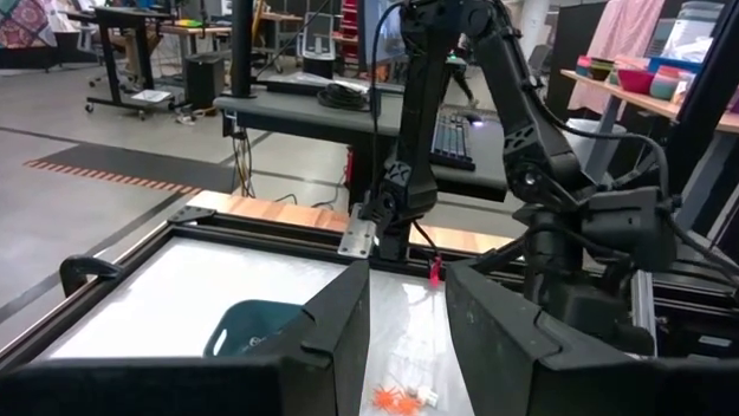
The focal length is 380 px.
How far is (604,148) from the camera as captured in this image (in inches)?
112.83

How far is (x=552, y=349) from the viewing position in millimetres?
60

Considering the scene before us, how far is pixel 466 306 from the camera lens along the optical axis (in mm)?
87

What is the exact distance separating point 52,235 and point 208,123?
2.124 meters

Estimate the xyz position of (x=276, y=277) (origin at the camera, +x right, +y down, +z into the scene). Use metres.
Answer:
(-0.140, 0.104, 0.577)

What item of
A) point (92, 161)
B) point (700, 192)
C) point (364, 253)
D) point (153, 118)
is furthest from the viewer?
point (153, 118)

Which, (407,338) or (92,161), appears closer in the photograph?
(407,338)

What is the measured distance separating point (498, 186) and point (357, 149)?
337 mm

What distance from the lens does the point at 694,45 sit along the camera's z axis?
81.96 inches

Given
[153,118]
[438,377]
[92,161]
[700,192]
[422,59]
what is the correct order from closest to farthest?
1. [438,377]
2. [422,59]
3. [700,192]
4. [92,161]
5. [153,118]

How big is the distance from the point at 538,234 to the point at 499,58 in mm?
194

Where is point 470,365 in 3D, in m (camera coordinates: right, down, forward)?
(0.023, 0.036, 0.085)

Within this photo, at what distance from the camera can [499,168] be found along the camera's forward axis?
947 mm

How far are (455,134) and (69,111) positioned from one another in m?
4.162

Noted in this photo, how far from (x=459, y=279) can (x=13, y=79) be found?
6.117 m

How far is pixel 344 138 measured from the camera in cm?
89.6

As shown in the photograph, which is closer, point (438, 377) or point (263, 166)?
point (438, 377)

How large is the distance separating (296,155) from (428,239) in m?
2.827

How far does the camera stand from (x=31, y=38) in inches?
181.02

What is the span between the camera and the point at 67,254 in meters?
1.871

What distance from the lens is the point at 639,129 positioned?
2.817 m

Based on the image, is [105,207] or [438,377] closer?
[438,377]

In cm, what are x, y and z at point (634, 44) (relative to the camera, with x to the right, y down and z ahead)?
(233.9, -144.7, 332.8)
